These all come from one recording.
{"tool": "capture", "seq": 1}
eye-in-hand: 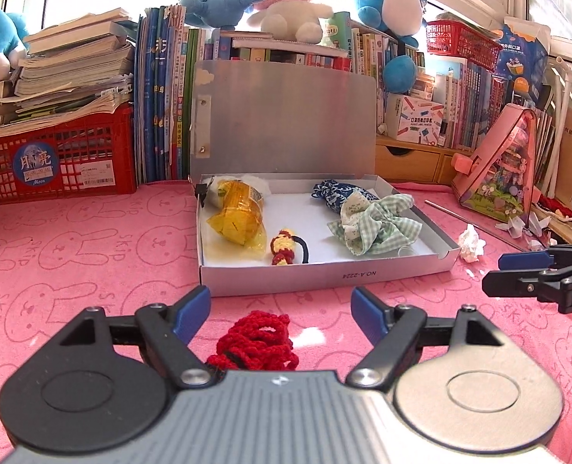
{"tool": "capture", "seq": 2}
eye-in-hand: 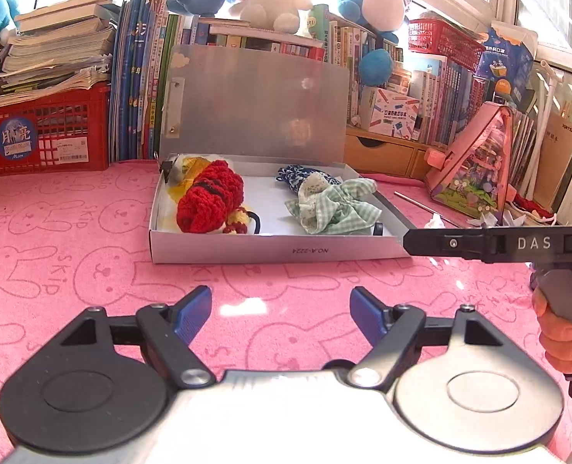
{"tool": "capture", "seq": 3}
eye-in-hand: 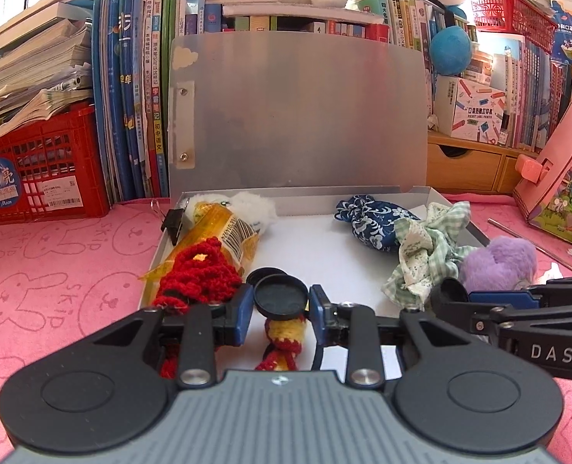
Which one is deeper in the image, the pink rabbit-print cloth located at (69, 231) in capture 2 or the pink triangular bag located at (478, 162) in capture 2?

The farther one is the pink triangular bag.

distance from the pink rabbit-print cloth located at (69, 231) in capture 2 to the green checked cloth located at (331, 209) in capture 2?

The distance is about 11.7 in.

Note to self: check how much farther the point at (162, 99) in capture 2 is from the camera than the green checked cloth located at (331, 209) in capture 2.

About 3.1 in.

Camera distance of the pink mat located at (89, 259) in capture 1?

10.3 in, roughly.

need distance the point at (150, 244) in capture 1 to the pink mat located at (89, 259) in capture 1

It's about 3.0 in.

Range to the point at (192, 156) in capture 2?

Roughly 16.1 in from the viewpoint.

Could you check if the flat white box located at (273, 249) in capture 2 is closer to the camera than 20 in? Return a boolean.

True

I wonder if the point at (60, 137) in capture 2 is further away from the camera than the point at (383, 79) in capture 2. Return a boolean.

False

